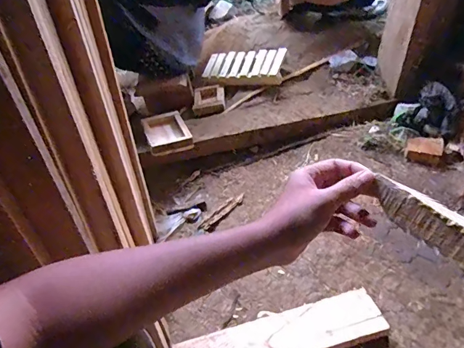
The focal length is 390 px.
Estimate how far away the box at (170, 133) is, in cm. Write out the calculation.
Endpoints: (146, 141), (190, 131)
True span ≈ 13.7 cm
Span in the image = √((190 − 146)² + (141 − 131)²) = 45 px
Distance from the camera = focal length × true span ÷ span in the image = 390 × 13.7 ÷ 45 = 118.7 cm
